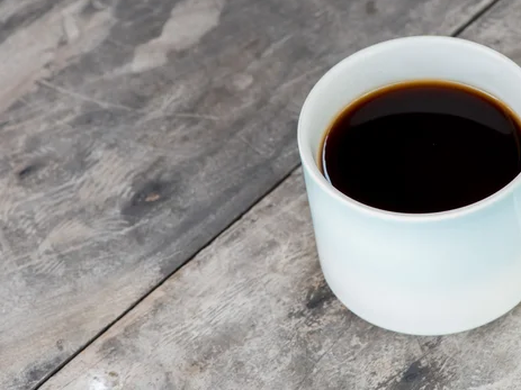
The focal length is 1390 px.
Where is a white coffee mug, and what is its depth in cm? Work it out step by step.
Position in the image: (451, 241)
Edges: (359, 52), (503, 313)
Apparent size = sqrt((503 - 359)^2 + (313 - 52)^2) = 298 px
Actual size: about 10.5 cm
Depth = focal length * actual size / apparent size = 1390 * 10.5 / 298 = 49.0 cm
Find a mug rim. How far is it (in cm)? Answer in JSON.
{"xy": [428, 216], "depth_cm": 45.4}
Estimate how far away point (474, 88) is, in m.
0.521
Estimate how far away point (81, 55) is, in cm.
63.8
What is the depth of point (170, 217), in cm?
56.9
